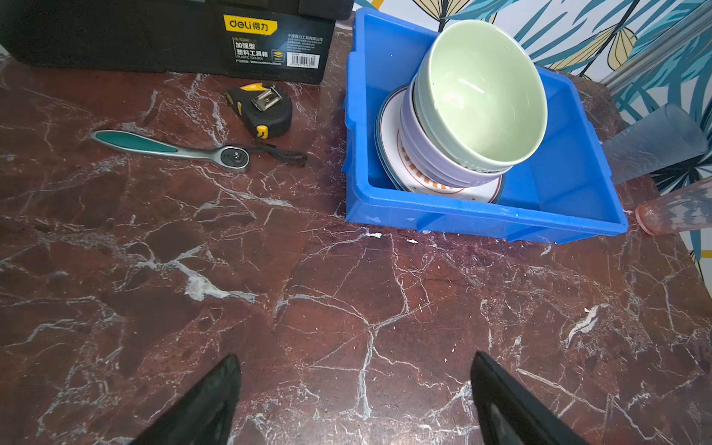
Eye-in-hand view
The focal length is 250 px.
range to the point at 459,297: 33cm
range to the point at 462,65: 30cm
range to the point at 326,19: 29cm
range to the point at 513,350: 32cm
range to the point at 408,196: 23cm
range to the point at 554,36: 56cm
